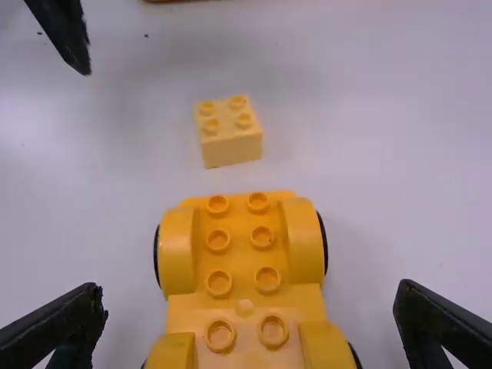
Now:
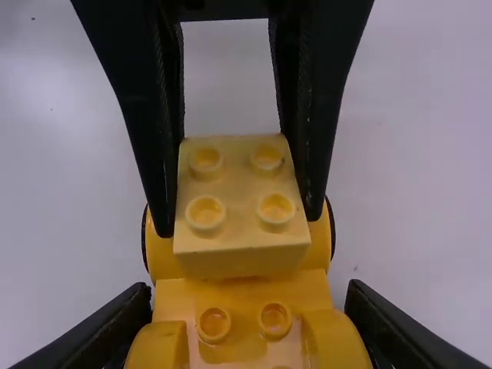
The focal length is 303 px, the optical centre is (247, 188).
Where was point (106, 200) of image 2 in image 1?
[91, 229]
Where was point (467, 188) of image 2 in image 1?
[414, 186]
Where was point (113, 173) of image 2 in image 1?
[95, 203]
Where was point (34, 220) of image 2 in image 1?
[24, 255]
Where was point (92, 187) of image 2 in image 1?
[76, 218]
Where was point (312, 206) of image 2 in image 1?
moved
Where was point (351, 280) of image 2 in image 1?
on the gripper
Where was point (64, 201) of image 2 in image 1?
[51, 234]
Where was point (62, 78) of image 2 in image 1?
[38, 116]
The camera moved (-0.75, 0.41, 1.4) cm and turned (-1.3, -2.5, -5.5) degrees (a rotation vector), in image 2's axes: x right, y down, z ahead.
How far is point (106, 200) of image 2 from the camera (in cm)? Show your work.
Match in image 1: (91, 229)
Lens distortion: small
Corrected for the turn = (91, 229) rotated by (1.3, 2.5, 5.5) degrees = (105, 207)
Shift in y = 207 − 200 = 7 px, too small to triangulate
Estimated depth ≈ 13.3 cm
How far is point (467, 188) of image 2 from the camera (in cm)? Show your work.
Match in image 1: (414, 186)
Lens distortion: small
Corrected for the turn = (414, 186) rotated by (1.3, 2.5, 5.5) degrees = (431, 196)
Shift in x = 431 − 467 = -36 px
Pixels from centre = 431 − 247 = 184 px
Depth = (focal length × move right − pixels from centre × move ahead) / shift = (303 × (-0.75) − 184 × 1.4) / (-36) = (-227.25 − 257.6) / (-36) = -484.85 / (-36) = 13.5 cm
